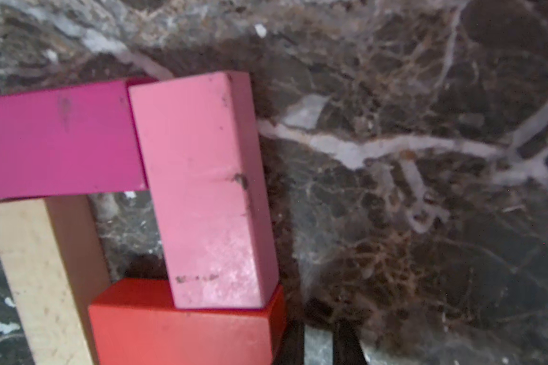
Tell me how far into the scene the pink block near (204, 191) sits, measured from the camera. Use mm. 85 mm
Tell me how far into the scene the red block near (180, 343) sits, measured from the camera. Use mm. 95 mm
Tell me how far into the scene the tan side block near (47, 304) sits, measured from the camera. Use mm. 104 mm
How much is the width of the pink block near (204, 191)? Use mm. 31 mm
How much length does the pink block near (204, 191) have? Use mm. 60 mm
